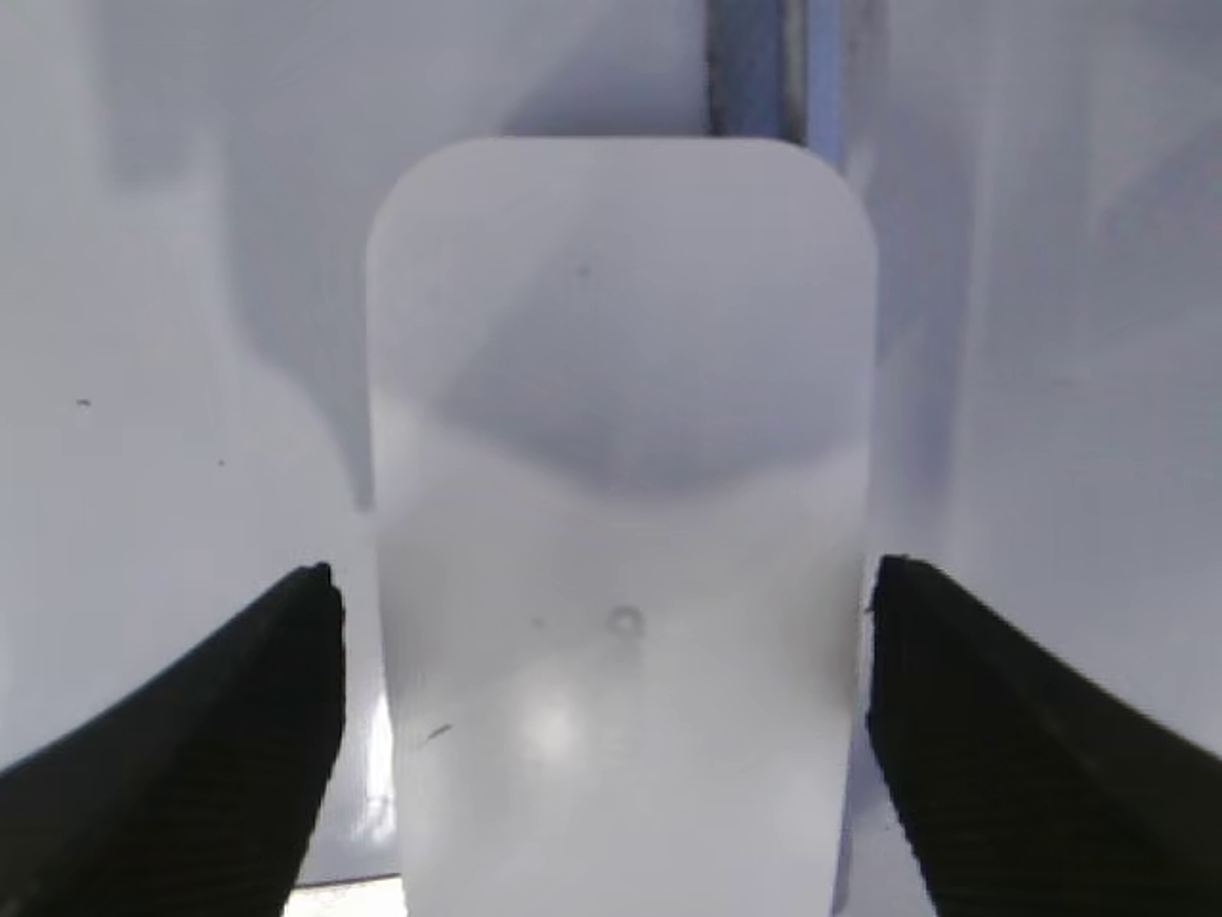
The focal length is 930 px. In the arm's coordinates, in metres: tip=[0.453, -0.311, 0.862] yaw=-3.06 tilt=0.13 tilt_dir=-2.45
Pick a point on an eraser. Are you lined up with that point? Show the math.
Eraser: pixel (619, 495)
Where the gripper would land: (606, 619)
Offset right in the picture ≈ 0.002 m
Offset up in the picture ≈ 0.017 m
Picture right, in the arm's axes = (cos(yaw), sin(yaw)) = (cos(-3.06), sin(-3.06)) = (-0.997, -0.082)
Picture up, in the arm's axes = (-sin(yaw), cos(yaw)) = (0.082, -0.997)
Move = offset right · picture right + offset up · picture up = 0.002 · (-0.997, -0.082) + 0.017 · (0.082, -0.997) = (-0.001, -0.017) m
Goal = tip + move = (0.453, -0.311) + (-0.001, -0.017) = (0.452, -0.328) m
Length of the move = √((-0.001)² + (-0.017)²) = 0.017 m
Lined up (within 0.02 m)? 0.017 < 0.02, so yes
